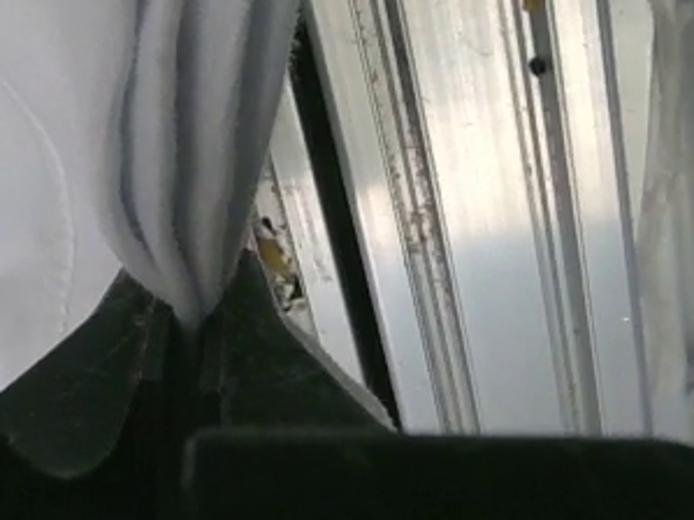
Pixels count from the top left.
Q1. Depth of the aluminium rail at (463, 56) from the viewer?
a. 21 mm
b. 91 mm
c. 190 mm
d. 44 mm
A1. c

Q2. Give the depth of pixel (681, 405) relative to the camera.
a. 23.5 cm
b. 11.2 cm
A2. a

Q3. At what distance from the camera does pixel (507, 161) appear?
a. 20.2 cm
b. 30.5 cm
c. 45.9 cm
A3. a

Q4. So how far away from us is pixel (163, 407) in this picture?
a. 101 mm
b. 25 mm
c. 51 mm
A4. a

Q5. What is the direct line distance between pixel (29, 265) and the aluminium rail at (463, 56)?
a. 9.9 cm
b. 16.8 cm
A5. a

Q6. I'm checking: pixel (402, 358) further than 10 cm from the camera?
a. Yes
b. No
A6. a

